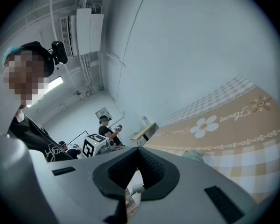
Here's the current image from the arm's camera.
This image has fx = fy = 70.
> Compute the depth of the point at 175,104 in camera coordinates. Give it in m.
1.02 m.
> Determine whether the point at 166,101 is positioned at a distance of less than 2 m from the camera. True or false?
True.
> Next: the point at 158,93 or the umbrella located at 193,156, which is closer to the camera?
The umbrella located at 193,156.
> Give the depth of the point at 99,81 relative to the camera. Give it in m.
2.47 m.
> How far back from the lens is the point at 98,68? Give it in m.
1.99 m.
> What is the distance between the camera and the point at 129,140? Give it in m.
2.61 m.
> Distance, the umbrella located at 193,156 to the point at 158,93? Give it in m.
1.07 m.
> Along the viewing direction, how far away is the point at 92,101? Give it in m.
2.58 m.
